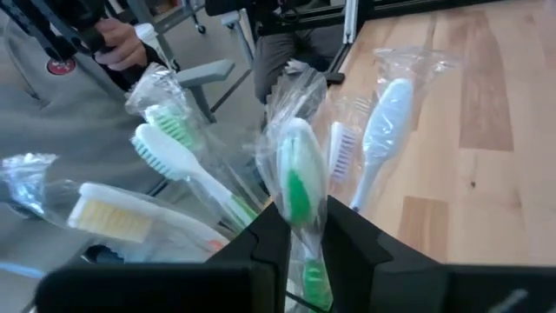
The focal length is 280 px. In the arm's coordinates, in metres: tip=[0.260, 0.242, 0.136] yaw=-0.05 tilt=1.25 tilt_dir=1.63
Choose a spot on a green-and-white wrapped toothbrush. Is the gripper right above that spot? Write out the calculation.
Green-and-white wrapped toothbrush: at (296, 177)
Spot straight below the gripper: below the picture
Offset right in the picture ≈ 0.004 m
Offset up in the picture ≈ -0.014 m (as if seen from straight overhead; perspective puts the point's pixel above the landing spot)
Picture right, in the arm's axes = (cos(yaw), sin(yaw)) = (cos(-0.05), sin(-0.05)) = (0.999, -0.050)
Picture up, in the arm's axes = (-sin(yaw), cos(yaw)) = (0.050, 0.999)
Move = offset right · picture right + offset up · picture up = 0.004 · (0.999, -0.050) + (-0.014) · (0.050, 0.999) = (0.003, -0.014) m
New position = tip + move = (0.260, 0.242) + (0.003, -0.014) = (0.263, 0.228) m
Distance to move = √(0.003² + (-0.014)²) = 0.014 m
Lined up (within 0.02 m)? 0.014 < 0.02, so yes
